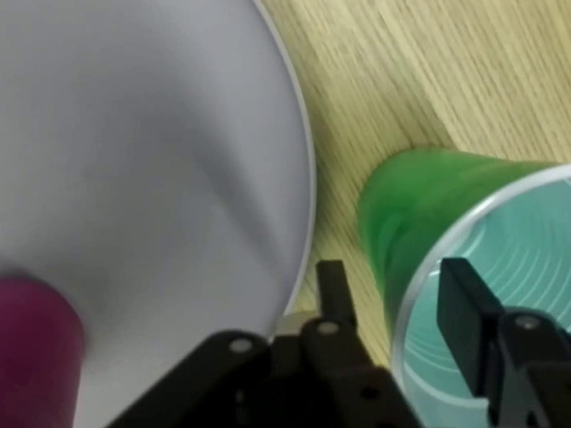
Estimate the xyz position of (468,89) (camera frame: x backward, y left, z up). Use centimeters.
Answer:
(-25.1, -7.5, 5.1)

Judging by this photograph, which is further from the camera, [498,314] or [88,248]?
[88,248]

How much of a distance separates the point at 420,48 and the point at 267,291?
120 millimetres

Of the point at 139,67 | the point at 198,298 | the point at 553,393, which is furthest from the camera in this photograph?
the point at 198,298

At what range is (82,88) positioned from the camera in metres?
0.233

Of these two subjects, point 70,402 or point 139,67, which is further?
point 139,67

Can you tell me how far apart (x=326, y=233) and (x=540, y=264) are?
87mm

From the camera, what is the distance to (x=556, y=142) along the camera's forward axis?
10.29 inches

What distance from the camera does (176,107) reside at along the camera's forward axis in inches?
9.38

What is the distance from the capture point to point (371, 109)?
0.817 ft

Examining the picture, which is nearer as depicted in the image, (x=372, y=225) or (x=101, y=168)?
(x=372, y=225)

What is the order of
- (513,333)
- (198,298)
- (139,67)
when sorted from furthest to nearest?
1. (198,298)
2. (139,67)
3. (513,333)

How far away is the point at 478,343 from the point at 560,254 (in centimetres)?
9.1

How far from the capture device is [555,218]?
0.213 m

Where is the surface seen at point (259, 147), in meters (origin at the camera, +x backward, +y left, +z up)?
(-0.245, 0.010, 0.027)

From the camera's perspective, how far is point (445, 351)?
21.2cm

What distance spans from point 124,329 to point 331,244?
3.87 inches

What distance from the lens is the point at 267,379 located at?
0.117m

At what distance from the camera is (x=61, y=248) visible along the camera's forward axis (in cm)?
24.9

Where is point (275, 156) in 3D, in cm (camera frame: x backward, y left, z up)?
(-24.7, 0.4, 2.3)

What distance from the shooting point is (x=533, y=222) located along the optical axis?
0.227m

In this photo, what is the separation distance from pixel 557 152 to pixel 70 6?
206 mm

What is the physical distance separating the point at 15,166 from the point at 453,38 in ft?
0.594
